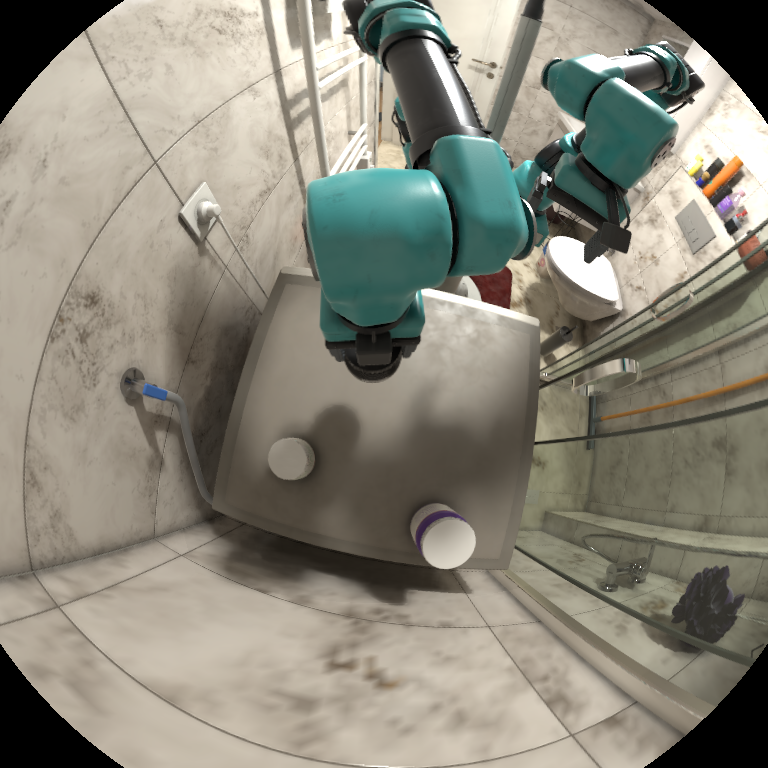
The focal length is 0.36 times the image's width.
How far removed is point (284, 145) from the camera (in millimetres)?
518

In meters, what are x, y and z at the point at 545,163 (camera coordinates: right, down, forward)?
(0.449, -0.612, 0.511)

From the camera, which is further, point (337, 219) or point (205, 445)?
point (205, 445)

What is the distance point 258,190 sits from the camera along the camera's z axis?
51.0 centimetres

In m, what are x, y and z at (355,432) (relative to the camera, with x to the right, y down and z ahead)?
(-0.050, 0.085, 0.482)

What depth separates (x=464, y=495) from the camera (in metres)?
0.460

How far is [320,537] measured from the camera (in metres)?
0.437

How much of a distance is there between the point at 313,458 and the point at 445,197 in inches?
16.81

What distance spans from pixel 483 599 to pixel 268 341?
72.9 centimetres

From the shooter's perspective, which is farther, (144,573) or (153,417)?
(153,417)

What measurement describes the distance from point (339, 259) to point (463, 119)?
0.141 meters

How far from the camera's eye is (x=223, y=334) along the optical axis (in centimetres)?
56.8

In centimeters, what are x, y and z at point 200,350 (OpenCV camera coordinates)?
(-38.3, -7.0, 49.4)

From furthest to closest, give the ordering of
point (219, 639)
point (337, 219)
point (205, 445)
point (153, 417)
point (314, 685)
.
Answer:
point (205, 445)
point (153, 417)
point (219, 639)
point (314, 685)
point (337, 219)

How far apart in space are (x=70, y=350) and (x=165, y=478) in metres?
0.330

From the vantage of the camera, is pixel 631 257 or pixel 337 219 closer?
pixel 337 219

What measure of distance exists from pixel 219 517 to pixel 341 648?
21.59 inches

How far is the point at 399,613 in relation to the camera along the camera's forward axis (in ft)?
1.297

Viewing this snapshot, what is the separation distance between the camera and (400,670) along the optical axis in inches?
9.16

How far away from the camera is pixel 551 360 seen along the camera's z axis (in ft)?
4.734

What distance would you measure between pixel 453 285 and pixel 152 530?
4.457 ft

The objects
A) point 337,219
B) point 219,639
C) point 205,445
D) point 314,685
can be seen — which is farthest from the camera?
point 205,445

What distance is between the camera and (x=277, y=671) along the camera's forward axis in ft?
0.611
